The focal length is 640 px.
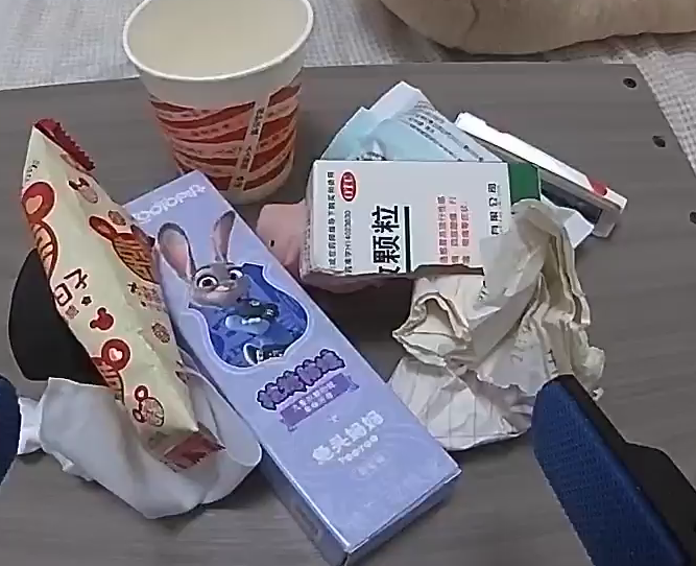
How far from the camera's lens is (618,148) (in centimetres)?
30.2

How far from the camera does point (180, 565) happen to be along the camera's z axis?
0.636ft

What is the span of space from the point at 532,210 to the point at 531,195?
38mm

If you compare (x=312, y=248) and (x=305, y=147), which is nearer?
(x=312, y=248)

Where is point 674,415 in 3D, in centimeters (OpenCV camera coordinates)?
(13.0, 5.5, 22.8)

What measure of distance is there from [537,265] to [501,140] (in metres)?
0.110

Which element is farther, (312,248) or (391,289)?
(391,289)

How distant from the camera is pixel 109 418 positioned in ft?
0.549

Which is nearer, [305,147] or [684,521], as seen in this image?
[684,521]

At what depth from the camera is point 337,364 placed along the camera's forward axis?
20.2cm

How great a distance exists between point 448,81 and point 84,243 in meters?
0.217

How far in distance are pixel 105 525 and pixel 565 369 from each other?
0.158 m

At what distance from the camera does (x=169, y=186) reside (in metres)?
0.237

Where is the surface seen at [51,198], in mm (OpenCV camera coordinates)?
(-92, -25, 183)

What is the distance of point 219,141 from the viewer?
9.22 inches

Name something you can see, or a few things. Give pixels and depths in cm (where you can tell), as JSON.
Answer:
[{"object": "white medicine box", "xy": [409, 219], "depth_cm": 20.4}, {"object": "trash heaped mid-table", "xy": [112, 292], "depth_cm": 17.1}, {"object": "upright paper cup", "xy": [221, 73]}, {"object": "purple box", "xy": [279, 367], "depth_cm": 20.0}]

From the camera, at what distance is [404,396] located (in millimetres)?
211

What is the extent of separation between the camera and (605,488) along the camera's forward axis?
0.286 ft
